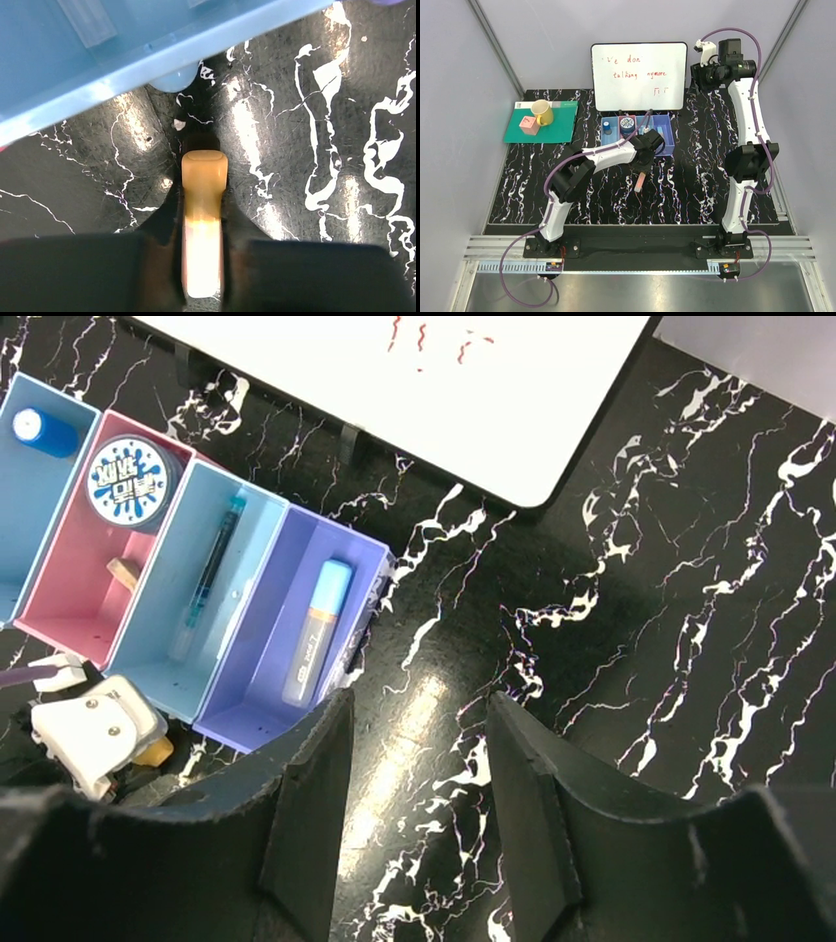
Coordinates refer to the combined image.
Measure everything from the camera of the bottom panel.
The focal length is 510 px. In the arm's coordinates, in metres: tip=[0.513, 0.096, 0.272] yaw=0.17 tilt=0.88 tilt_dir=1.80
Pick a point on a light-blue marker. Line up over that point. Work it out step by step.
Light-blue marker: at (315, 629)
Going straight down, the gripper lands at: (446, 661)
Gap right in the picture: about -0.099 m
Gap up in the picture: about 0.026 m
Picture right, in the arm's axes = (cos(yaw), sin(yaw)) = (cos(0.17), sin(0.17)) = (0.986, 0.169)
Picture up, in the arm's axes = (-sin(yaw), cos(yaw)) = (-0.169, 0.986)
Move = gap right * picture right + gap up * picture up = -0.099 * (0.986, 0.169) + 0.026 * (-0.169, 0.986) = (-0.102, 0.009) m
New position = tip + move = (0.513, 0.096) + (-0.102, 0.009) = (0.411, 0.105) m
Length of the move = sqrt((-0.102)^2 + 0.009^2) = 0.102 m
Lined up already (within 0.02 m)? 0.102 >= 0.02, so no
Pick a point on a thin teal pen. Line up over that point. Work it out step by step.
Thin teal pen: at (209, 577)
Going straight down, the gripper lands at: (446, 661)
Gap right in the picture: about -0.190 m
Gap up in the picture: about 0.069 m
Picture right, in the arm's axes = (cos(yaw), sin(yaw)) = (cos(0.17), sin(0.17)) = (0.986, 0.169)
Picture up, in the arm's axes = (-sin(yaw), cos(yaw)) = (-0.169, 0.986)
Move = gap right * picture right + gap up * picture up = -0.190 * (0.986, 0.169) + 0.069 * (-0.169, 0.986) = (-0.199, 0.036) m
New position = tip + move = (0.513, 0.096) + (-0.199, 0.036) = (0.314, 0.132) m
Length of the move = sqrt((-0.199)^2 + 0.036^2) = 0.202 m
Lined up already (within 0.02 m)? 0.202 >= 0.02, so no
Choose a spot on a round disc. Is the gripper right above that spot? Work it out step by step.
Round disc: at (131, 479)
Going straight down, the gripper lands at: (446, 661)
Gap right in the picture: about -0.212 m
Gap up in the picture: about 0.129 m
Picture right, in the arm's axes = (cos(yaw), sin(yaw)) = (cos(0.17), sin(0.17)) = (0.986, 0.169)
Picture up, in the arm's axes = (-sin(yaw), cos(yaw)) = (-0.169, 0.986)
Move = gap right * picture right + gap up * picture up = -0.212 * (0.986, 0.169) + 0.129 * (-0.169, 0.986) = (-0.231, 0.091) m
New position = tip + move = (0.513, 0.096) + (-0.231, 0.091) = (0.282, 0.187) m
Length of the move = sqrt((-0.231)^2 + 0.091^2) = 0.248 m
Lined up (within 0.02 m)? 0.248 >= 0.02, so no
